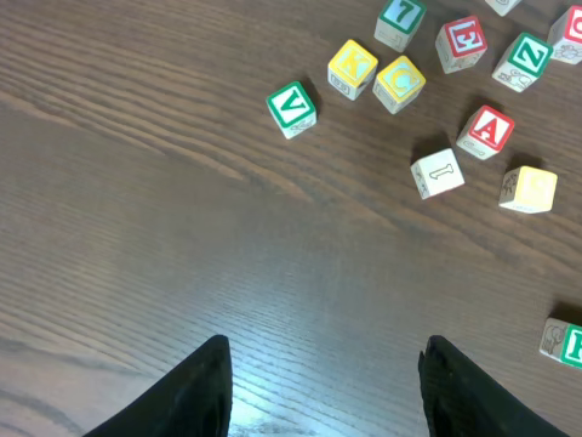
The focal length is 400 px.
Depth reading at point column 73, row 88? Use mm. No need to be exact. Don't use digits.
three hundred sixty-five millimetres
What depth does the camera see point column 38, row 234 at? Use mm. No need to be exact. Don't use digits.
three hundred fifty-eight millimetres
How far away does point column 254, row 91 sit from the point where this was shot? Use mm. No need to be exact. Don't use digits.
three hundred fifty millimetres
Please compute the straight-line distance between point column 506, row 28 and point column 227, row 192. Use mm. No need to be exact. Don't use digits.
two hundred eighty-six millimetres
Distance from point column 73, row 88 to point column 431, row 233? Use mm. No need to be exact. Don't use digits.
three hundred forty millimetres
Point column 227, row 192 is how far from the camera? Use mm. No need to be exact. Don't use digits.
three hundred forty-five millimetres
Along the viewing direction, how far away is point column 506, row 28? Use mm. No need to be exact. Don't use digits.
three hundred thirty-three millimetres
